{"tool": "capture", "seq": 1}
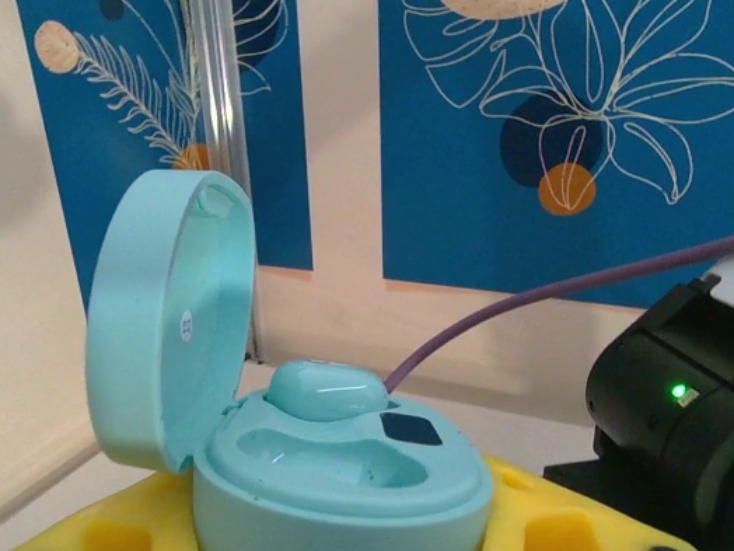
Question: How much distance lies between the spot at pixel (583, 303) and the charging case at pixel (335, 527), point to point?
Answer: 67.4 cm

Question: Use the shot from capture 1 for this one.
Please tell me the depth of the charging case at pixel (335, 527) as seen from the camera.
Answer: 5.5 cm

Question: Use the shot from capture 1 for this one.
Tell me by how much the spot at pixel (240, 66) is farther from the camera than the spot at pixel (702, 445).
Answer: 58.7 cm

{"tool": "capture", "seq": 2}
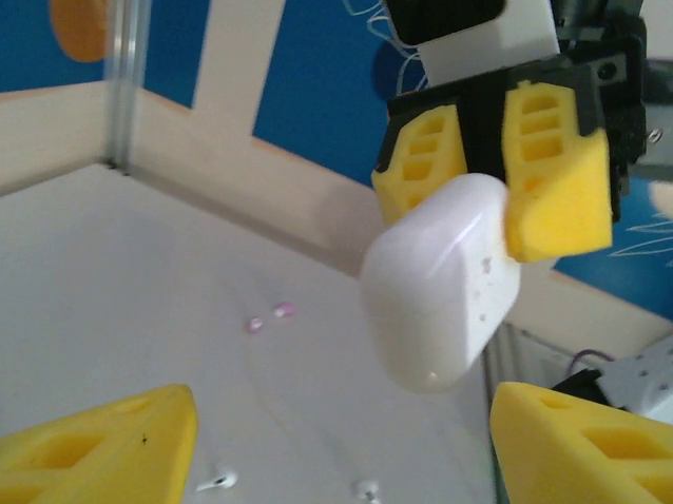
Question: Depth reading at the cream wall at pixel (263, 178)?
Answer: 73.0 cm

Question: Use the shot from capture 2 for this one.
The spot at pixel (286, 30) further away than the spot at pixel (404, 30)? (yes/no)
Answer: yes

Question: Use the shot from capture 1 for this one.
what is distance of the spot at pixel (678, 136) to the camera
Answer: 58.7 cm

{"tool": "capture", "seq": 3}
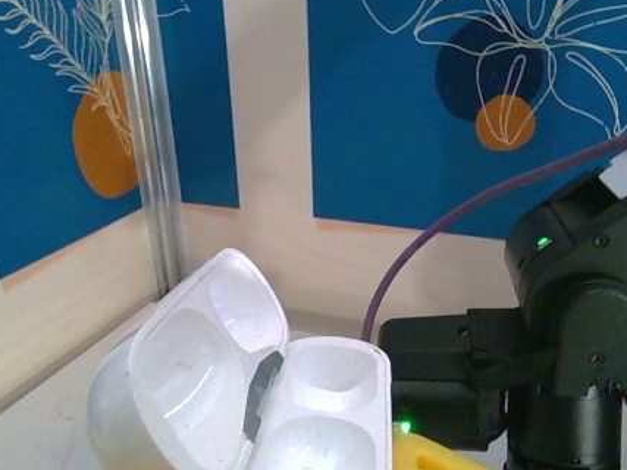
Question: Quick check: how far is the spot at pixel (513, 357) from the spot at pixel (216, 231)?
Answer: 61.8 cm

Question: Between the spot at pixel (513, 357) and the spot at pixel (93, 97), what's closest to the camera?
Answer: the spot at pixel (513, 357)

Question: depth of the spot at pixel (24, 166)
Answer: 63.4 cm

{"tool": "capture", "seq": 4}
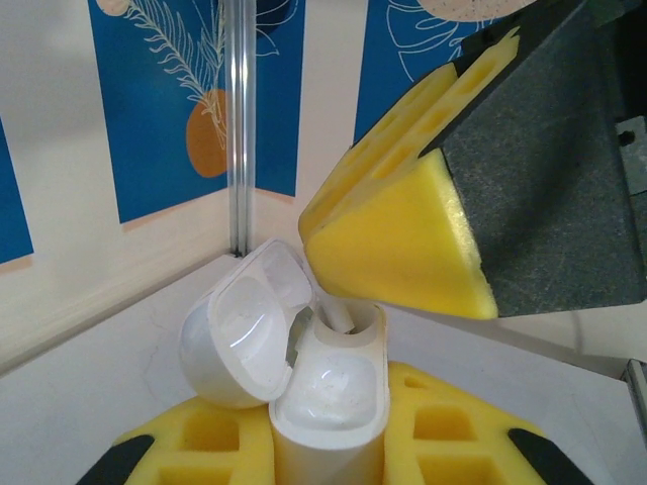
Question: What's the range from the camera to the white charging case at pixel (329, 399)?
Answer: 6.7 cm

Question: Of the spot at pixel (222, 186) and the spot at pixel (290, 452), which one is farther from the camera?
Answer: the spot at pixel (222, 186)

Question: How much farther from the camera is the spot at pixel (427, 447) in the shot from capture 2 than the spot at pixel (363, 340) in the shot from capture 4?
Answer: 37.2 cm

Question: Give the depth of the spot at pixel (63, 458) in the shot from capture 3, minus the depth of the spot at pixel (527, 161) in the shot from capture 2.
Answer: 42.2 cm

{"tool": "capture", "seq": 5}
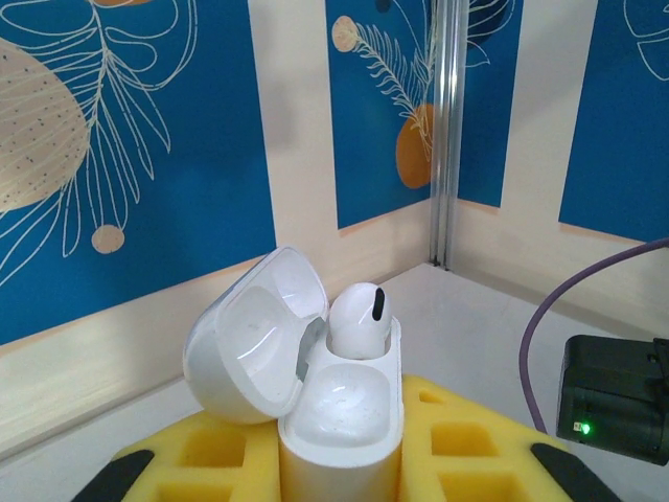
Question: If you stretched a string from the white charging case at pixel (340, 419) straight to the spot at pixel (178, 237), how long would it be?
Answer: 53.0 cm

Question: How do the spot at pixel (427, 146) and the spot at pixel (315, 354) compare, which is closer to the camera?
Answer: the spot at pixel (315, 354)

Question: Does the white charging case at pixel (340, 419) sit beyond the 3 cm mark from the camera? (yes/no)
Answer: yes

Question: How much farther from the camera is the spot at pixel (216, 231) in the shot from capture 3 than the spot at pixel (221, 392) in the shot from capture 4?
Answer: 78.1 cm

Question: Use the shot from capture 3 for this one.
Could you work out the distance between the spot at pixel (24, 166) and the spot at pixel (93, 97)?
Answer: 13.7 cm

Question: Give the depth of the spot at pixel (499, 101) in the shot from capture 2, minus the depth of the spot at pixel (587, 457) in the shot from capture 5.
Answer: -27.1 cm

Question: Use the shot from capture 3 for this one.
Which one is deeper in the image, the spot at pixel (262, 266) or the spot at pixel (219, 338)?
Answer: the spot at pixel (262, 266)

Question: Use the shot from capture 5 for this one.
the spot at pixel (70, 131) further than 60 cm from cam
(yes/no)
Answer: no

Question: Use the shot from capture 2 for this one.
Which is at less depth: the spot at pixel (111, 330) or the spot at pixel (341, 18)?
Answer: the spot at pixel (111, 330)

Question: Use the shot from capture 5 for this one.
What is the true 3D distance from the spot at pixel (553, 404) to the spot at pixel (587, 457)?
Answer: 7.6 cm

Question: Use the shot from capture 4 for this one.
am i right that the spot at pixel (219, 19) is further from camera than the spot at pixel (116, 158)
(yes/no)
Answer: yes

